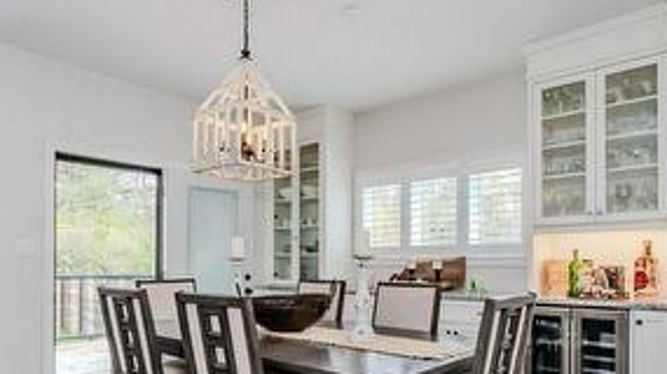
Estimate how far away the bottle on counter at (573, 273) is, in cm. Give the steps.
Edge pixels: (574, 248), (573, 297)
Real size ≈ 34.4 cm
Size in the image = sqrt((574 - 573)^2 + (297 - 248)^2) = 49 px
Focal length ≈ 510 px
Distance = focal length * real size / size in the image = 510 * 34.4 / 49 = 358.0 cm
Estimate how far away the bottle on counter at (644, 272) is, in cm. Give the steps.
Edge pixels: (646, 239), (646, 298)
Real size ≈ 38.8 cm
Size in the image = 298 - 239 = 59 px
Distance = focal length * real size / size in the image = 510 * 38.8 / 59 = 335.4 cm
